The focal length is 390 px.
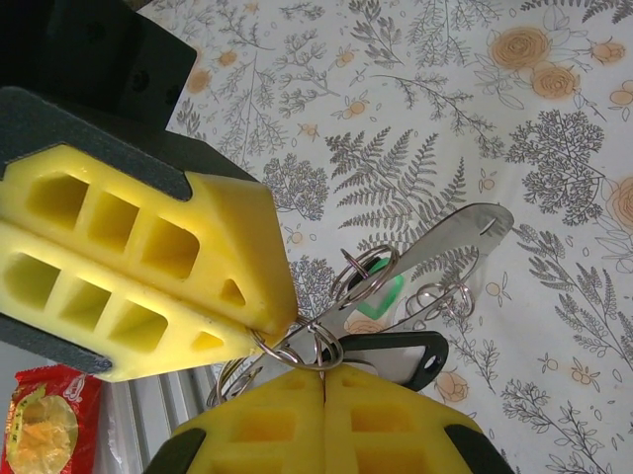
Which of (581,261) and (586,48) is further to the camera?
(586,48)

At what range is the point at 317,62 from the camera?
1.169 feet

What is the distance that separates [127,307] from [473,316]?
214 mm

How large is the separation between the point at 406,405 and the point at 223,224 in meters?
0.049

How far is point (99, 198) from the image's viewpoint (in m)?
0.075

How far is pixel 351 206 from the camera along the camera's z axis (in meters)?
0.295

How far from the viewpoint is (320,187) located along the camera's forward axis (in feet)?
1.017

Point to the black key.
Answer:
(401,354)

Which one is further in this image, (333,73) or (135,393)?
(333,73)

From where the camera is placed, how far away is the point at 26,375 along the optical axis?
0.316m

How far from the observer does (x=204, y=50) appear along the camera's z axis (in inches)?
16.49

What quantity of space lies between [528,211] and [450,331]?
0.094m

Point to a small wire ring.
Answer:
[312,351]

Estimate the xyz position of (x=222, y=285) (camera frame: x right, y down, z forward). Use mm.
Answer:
(-20, 10, 80)

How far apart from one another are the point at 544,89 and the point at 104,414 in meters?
0.416

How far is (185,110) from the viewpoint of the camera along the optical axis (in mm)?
396

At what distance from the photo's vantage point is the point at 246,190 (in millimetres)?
89

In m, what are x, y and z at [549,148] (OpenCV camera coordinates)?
(0.156, -0.060, 0.259)

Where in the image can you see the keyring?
(368, 279)
